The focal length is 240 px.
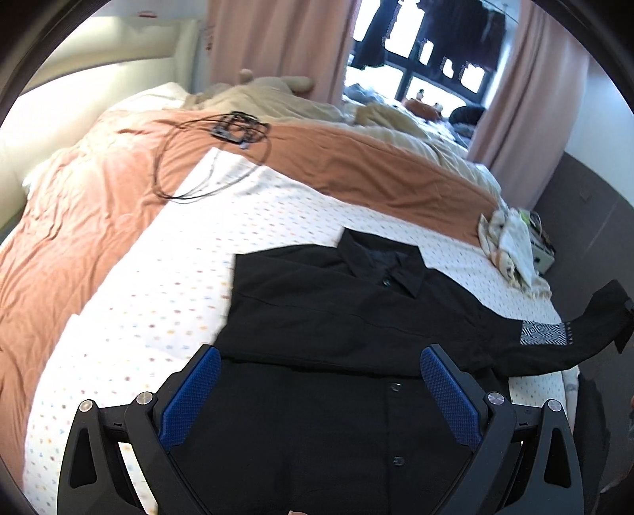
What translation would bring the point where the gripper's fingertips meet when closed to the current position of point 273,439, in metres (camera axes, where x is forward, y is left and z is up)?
(0.072, 0.044, -0.132)

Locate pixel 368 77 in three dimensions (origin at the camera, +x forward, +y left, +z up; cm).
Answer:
(144.3, -41.1, 158.1)

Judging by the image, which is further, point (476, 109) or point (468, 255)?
point (476, 109)

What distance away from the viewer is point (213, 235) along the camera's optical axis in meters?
0.421

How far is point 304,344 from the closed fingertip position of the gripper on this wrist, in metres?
0.170

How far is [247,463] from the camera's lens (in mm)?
176

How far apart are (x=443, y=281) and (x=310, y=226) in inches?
12.14

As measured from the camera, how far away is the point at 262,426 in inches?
8.29

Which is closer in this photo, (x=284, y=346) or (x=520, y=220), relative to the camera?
(x=284, y=346)

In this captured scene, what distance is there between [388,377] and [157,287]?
1.190 feet

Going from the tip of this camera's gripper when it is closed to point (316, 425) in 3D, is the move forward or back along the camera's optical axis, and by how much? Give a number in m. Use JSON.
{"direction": "forward", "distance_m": 0.096}

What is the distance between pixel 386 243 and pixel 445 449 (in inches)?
15.91

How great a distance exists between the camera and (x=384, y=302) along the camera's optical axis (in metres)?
0.384

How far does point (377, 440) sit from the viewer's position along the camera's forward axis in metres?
0.226

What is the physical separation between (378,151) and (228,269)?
0.528m

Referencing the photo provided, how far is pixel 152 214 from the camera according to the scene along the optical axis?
42.3 centimetres

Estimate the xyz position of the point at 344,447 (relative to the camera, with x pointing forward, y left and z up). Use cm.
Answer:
(21.2, -2.9, -18.6)

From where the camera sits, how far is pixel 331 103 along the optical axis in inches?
42.55

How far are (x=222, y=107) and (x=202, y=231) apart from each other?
0.507 m

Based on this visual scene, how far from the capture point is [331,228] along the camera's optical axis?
52.0 cm

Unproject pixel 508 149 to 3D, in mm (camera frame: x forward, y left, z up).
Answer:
(1012, -1187, 779)

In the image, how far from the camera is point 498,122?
0.922m

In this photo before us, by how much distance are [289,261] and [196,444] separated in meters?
0.305

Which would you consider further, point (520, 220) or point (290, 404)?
point (520, 220)

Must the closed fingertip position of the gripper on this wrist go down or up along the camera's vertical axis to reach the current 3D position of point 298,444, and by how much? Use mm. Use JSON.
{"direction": "down", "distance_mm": 138}

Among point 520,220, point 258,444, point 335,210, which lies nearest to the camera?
point 258,444

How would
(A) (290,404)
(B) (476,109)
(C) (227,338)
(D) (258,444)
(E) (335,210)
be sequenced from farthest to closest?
(B) (476,109) → (E) (335,210) → (C) (227,338) → (A) (290,404) → (D) (258,444)
